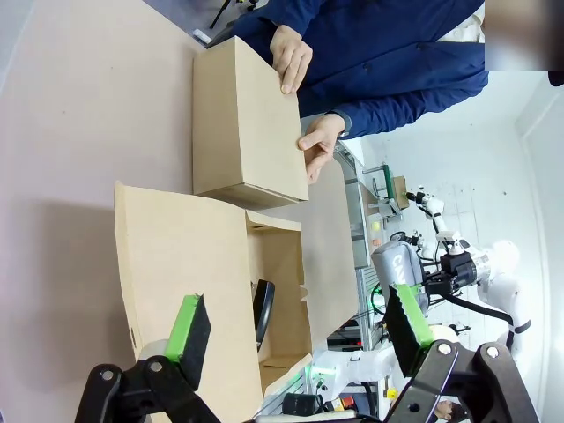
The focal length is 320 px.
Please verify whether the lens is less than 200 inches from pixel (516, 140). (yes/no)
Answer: Yes.
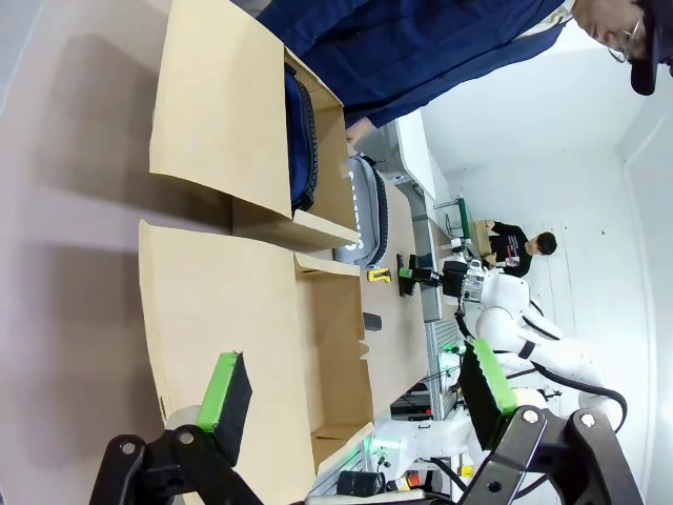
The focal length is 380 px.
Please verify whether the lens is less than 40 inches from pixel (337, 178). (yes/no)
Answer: Yes.
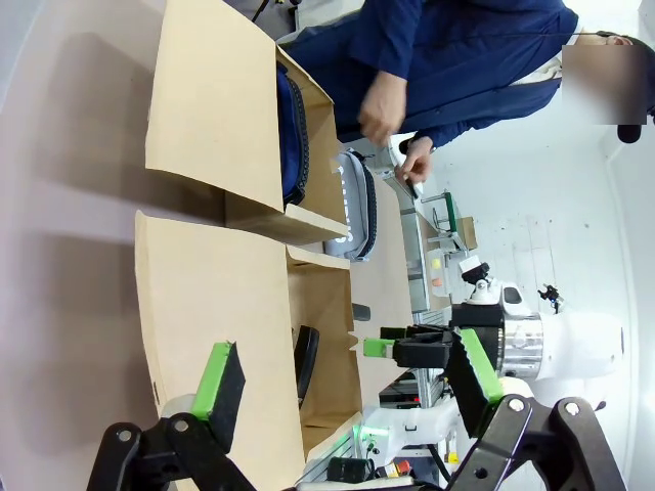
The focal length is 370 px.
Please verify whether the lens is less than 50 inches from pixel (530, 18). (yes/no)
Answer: Yes.
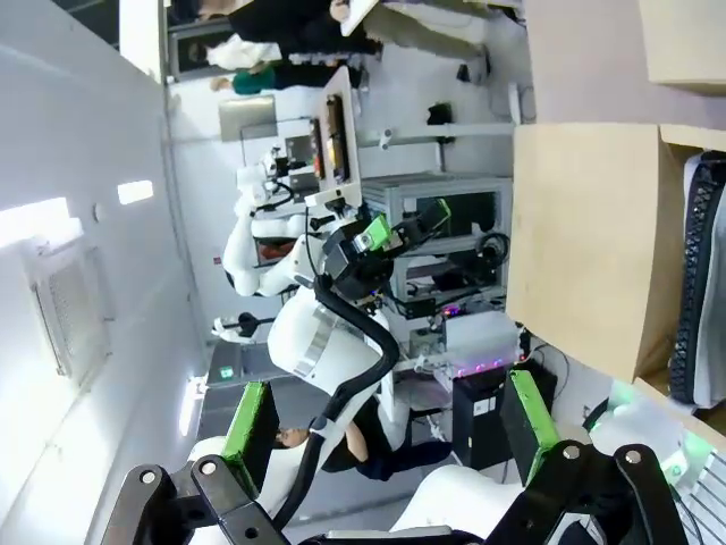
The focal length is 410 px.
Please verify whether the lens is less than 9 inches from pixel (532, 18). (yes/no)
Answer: No.
